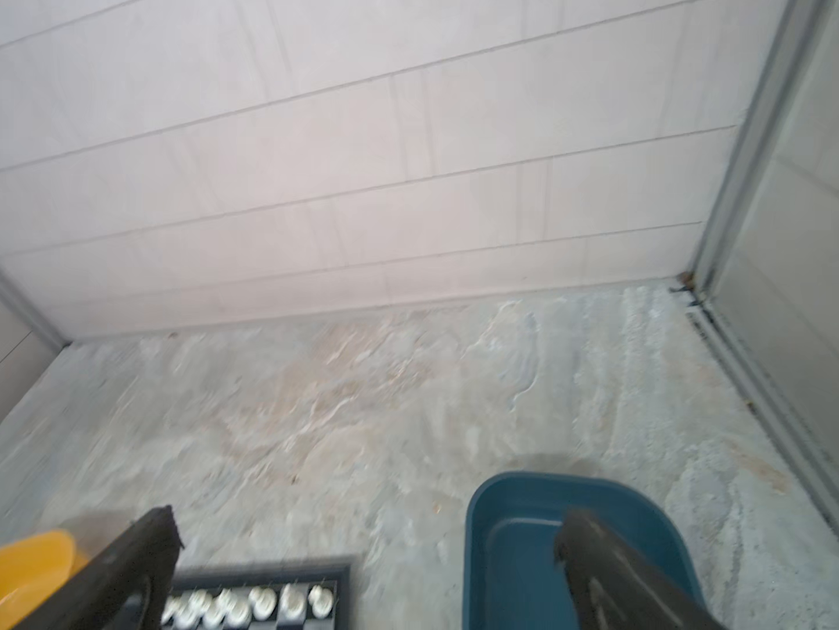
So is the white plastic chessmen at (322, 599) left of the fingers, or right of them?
left

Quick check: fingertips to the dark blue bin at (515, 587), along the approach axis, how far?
14.9 cm

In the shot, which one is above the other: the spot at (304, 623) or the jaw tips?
the jaw tips

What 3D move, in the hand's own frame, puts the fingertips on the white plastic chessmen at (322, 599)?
left 3.7 cm, down 30.0 cm and forward 14.9 cm

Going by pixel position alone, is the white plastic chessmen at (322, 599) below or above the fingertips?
below

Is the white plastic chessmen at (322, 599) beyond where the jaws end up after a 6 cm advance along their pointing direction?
yes

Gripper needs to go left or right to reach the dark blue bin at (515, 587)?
right

